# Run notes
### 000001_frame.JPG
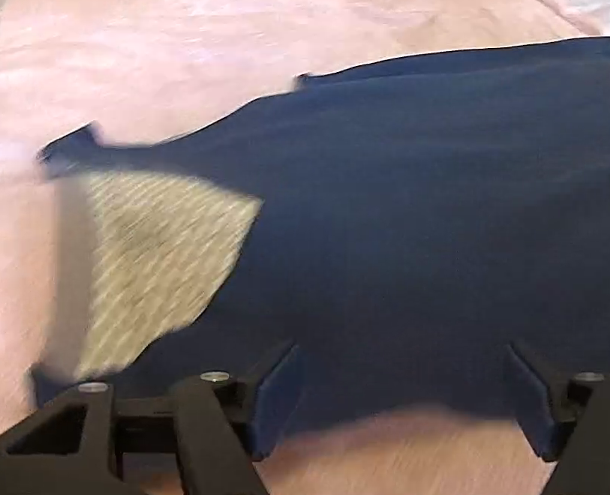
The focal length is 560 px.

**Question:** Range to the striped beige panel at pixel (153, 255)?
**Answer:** ~30.1 centimeters

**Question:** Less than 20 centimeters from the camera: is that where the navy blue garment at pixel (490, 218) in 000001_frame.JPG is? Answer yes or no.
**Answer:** No

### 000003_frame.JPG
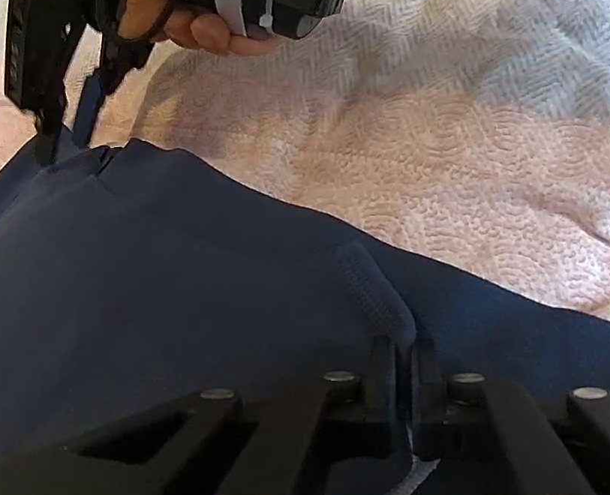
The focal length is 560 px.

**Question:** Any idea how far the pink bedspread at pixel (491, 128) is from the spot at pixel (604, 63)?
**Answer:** ~6.1 centimeters

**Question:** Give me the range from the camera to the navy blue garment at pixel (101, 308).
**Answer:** ~21.6 centimeters

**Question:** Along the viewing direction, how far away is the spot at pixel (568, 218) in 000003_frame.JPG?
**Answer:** ~17.0 centimeters

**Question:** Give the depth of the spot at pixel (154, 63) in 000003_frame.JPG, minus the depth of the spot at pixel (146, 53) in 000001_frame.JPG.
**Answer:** -13.6 centimeters

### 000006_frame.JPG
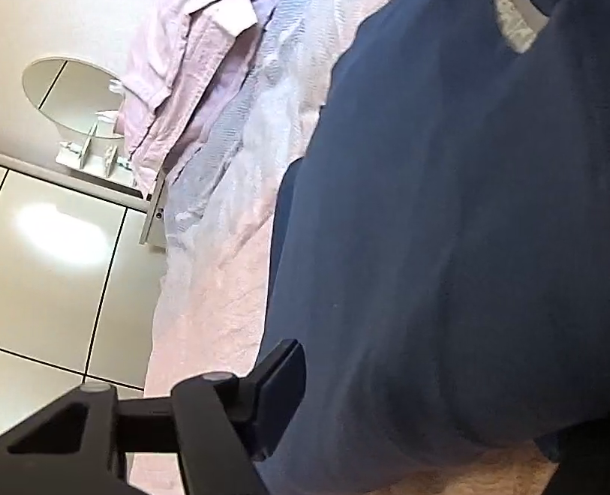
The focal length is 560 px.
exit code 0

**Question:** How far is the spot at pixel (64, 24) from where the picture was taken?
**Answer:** ~170.2 centimeters

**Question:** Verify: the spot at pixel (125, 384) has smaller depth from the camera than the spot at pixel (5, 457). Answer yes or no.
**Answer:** No

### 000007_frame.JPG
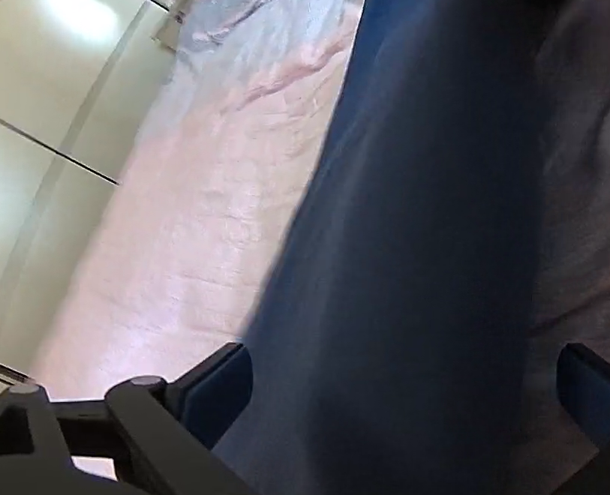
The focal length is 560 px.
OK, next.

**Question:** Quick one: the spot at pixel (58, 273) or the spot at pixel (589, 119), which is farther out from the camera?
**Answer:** The spot at pixel (58, 273)

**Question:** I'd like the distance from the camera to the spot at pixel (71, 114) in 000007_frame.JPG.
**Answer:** ~188.3 centimeters

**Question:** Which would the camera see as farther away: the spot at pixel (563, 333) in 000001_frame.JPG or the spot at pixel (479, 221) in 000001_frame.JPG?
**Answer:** The spot at pixel (479, 221) in 000001_frame.JPG

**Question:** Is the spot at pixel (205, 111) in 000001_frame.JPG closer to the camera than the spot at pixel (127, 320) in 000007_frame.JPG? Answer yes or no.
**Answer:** Yes

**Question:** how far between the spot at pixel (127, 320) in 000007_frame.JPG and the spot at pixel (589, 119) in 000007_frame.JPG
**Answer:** ~62.3 centimeters

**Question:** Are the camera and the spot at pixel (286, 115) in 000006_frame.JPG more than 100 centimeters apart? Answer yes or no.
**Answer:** No

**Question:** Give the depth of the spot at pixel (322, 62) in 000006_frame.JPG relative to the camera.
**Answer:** ~52.5 centimeters

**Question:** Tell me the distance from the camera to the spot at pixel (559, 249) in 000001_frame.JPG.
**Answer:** ~28.2 centimeters

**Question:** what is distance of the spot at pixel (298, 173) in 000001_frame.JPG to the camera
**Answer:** ~35.1 centimeters

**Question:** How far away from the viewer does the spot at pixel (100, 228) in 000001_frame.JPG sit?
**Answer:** ~31.6 centimeters

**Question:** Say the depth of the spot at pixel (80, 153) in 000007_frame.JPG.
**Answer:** ~190.3 centimeters

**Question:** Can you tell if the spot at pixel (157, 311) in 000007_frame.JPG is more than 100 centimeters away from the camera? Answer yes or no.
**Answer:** No

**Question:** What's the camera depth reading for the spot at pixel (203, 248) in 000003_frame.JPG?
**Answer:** ~21.5 centimeters

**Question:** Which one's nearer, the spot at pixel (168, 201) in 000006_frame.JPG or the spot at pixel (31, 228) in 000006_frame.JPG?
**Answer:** The spot at pixel (168, 201) in 000006_frame.JPG

